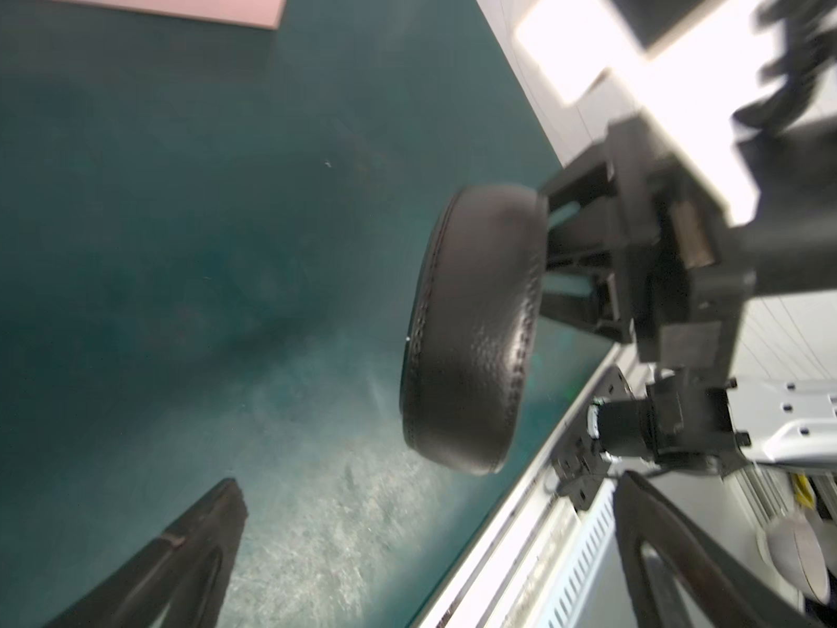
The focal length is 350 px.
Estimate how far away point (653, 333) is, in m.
0.132
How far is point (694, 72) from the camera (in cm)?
8.5
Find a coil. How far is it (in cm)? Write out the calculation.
Position in the image: (473, 326)
Opposite edges: (411, 312), (533, 337)
Size in the image = sqrt((533 - 411)**2 + (337 - 312)**2) = 125 px
Real size ~ 3.9 cm
Distance = focal length * real size / size in the image = 350 * 3.9 / 125 = 10.9 cm
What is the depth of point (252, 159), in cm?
29.1
